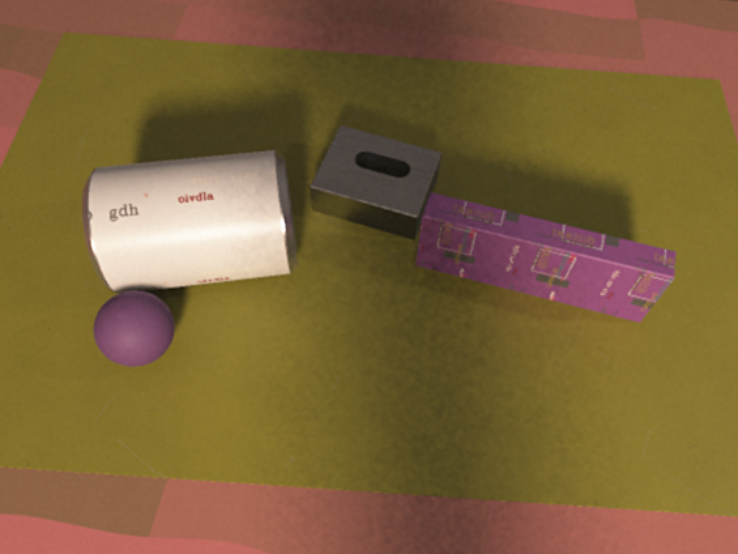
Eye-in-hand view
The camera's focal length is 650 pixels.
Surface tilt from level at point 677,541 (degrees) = 0
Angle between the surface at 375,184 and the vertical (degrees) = 90
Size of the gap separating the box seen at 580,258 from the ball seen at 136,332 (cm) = 15.1
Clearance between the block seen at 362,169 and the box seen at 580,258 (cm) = 0.6
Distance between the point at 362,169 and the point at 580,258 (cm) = 15.3
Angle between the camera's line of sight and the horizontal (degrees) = 58
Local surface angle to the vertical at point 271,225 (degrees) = 43
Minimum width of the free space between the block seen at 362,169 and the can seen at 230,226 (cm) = 1.3
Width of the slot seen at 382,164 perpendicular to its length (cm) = 1.5
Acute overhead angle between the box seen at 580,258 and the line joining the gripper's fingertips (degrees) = 16
